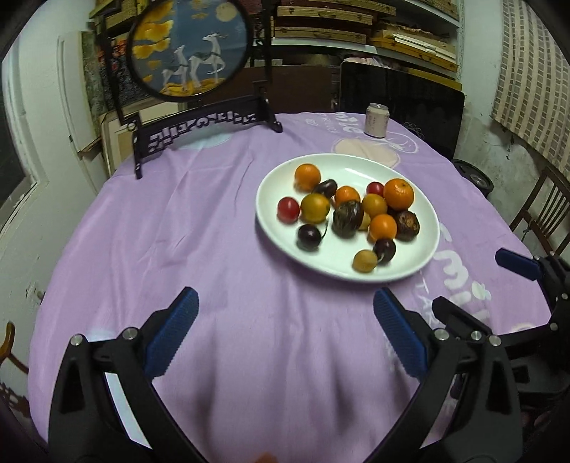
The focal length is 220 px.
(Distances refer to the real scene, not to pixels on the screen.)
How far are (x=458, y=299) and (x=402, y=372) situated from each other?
0.12m

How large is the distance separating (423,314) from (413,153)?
0.42 m

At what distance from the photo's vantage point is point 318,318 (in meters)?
0.20

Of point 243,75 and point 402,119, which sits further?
point 402,119

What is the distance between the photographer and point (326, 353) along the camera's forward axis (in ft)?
0.57

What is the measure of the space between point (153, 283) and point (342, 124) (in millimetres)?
624

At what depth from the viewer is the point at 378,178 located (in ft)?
1.14

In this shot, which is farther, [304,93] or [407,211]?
[304,93]

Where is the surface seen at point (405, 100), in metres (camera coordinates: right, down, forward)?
(0.737, -0.767, 1.032)

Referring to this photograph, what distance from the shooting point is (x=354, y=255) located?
0.812ft

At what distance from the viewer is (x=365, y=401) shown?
0.445 ft

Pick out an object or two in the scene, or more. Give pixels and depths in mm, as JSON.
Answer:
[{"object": "dark cherry", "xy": [384, 248], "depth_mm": 224}, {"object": "white plate", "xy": [274, 189], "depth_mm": 314}, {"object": "tan longan", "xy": [364, 261], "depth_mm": 219}, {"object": "pale can", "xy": [377, 120], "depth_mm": 500}]

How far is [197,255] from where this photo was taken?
24.9 cm

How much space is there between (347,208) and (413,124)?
4.324 feet

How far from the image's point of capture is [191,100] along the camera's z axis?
0.43 meters

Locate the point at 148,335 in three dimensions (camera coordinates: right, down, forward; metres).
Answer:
(-0.055, 0.044, 0.067)

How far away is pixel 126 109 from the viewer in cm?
92.8

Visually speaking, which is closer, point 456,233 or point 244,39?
point 456,233
